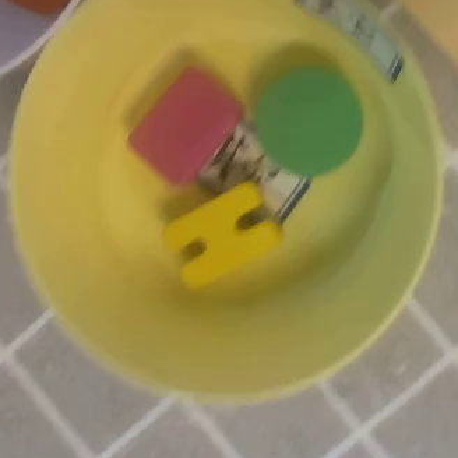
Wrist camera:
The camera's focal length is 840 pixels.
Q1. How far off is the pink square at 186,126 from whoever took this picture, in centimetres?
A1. 26.5

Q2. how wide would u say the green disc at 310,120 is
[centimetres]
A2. 3.2

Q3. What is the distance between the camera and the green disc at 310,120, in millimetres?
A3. 261

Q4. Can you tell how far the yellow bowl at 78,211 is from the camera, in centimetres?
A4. 26.3

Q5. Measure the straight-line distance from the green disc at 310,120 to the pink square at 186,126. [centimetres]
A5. 3.9

